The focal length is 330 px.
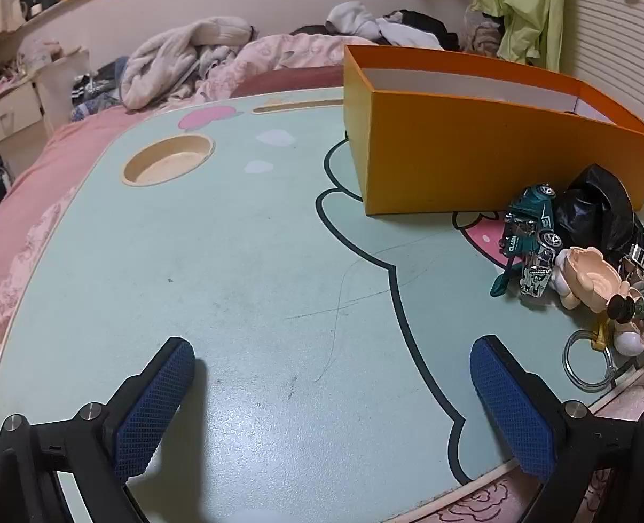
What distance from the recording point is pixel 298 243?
0.159 metres

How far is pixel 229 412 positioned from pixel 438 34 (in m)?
1.275

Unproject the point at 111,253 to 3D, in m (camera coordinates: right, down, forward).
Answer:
(-0.119, -0.003, 0.159)

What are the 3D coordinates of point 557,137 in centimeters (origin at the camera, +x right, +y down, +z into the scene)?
(12.6, -6.5, 13.4)

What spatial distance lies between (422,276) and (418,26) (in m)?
1.173

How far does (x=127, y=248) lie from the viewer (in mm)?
162

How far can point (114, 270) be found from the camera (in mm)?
151

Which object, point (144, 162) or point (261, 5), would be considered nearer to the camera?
point (144, 162)

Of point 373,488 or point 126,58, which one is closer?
point 373,488

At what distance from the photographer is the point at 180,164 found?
0.755 ft

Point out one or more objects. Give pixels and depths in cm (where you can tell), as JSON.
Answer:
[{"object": "key ring", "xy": [589, 358]}, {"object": "black pouch", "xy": [599, 208], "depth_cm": 11.4}, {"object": "mint table", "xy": [226, 256], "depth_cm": 15.5}, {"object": "teal toy car", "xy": [530, 224], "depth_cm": 12.4}, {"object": "orange box", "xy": [493, 150], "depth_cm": 14.1}]

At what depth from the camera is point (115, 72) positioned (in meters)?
0.943

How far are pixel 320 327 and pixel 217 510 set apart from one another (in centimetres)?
7.9

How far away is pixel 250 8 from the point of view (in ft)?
3.225

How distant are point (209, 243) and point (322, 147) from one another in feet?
0.372

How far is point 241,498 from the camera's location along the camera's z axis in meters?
0.082

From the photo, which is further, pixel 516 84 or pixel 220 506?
pixel 516 84

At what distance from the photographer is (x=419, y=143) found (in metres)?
0.140
